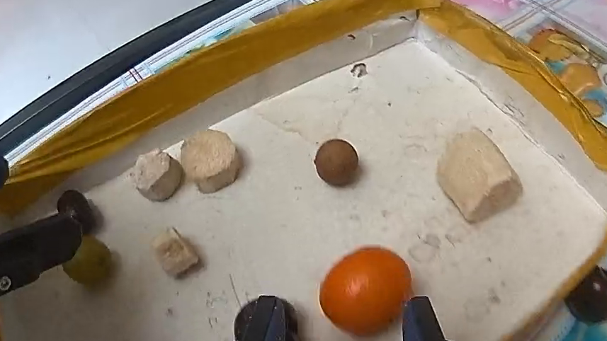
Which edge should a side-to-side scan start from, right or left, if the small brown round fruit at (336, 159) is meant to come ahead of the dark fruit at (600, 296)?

Left

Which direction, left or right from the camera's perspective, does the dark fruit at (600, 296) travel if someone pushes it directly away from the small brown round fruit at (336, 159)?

Right

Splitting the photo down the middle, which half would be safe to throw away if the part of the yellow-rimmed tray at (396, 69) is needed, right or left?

Left

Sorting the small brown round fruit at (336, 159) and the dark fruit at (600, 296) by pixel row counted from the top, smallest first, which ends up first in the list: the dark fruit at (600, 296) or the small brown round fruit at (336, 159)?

The small brown round fruit

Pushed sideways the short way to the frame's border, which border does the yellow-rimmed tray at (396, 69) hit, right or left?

Right

